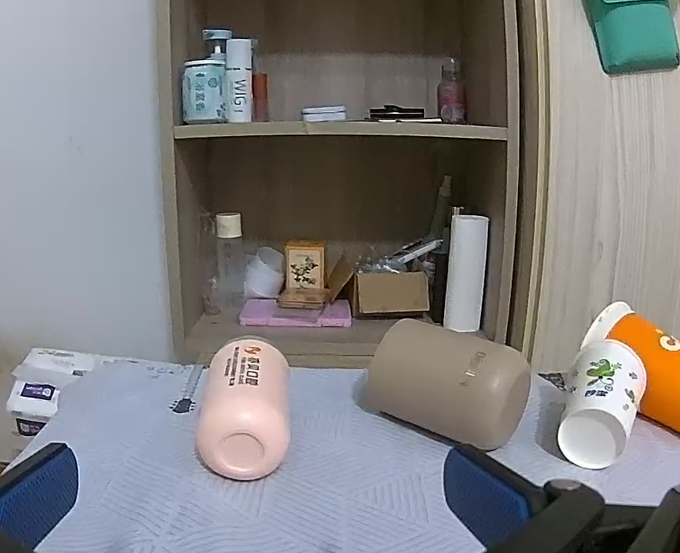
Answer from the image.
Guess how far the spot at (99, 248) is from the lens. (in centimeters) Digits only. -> 112.7
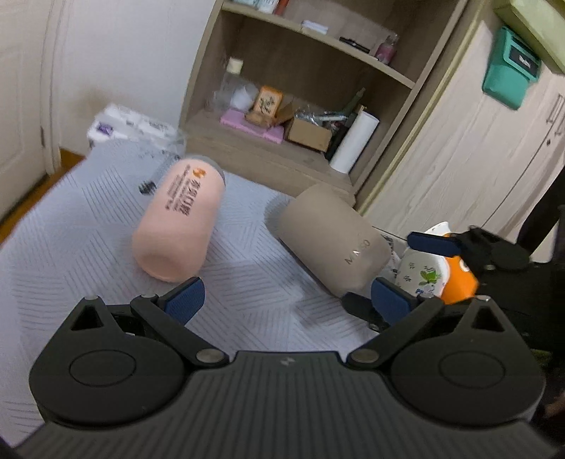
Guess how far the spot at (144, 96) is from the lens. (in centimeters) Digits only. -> 85.6
